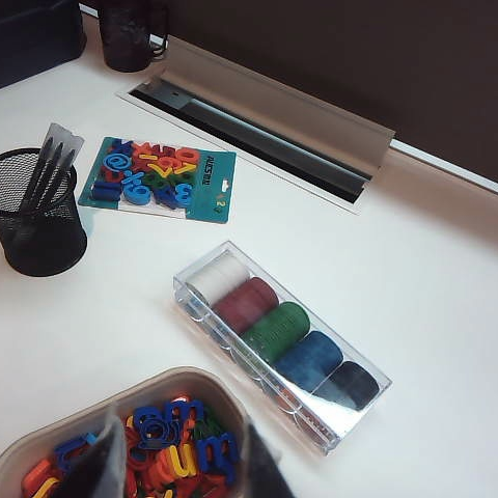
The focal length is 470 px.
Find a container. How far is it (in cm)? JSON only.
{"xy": [33, 216], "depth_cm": 42.0}
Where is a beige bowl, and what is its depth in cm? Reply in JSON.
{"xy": [12, 463], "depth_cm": 33.7}
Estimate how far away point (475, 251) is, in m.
0.566
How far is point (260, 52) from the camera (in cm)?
68.1
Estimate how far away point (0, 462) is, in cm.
33.0
